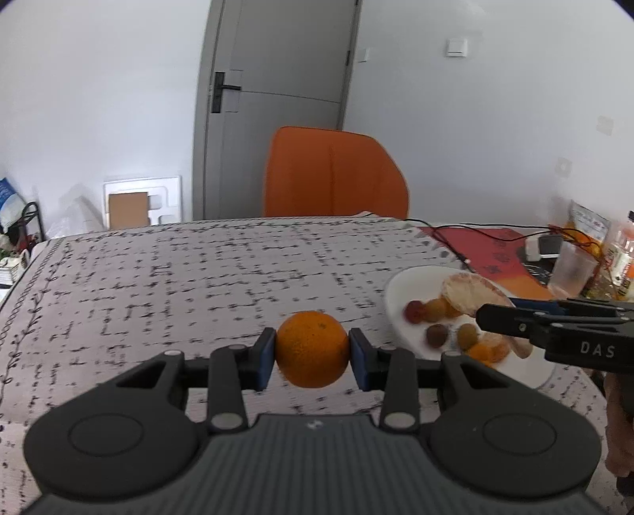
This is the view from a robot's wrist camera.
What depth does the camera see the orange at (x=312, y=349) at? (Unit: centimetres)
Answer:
12.2 cm
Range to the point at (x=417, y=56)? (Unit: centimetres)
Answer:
103.7 cm
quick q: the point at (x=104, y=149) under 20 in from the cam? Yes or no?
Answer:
No
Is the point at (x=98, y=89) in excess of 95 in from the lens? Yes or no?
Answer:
No
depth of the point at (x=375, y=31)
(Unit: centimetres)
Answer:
124.5 cm
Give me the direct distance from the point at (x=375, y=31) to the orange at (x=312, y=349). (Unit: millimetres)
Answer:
1787 mm
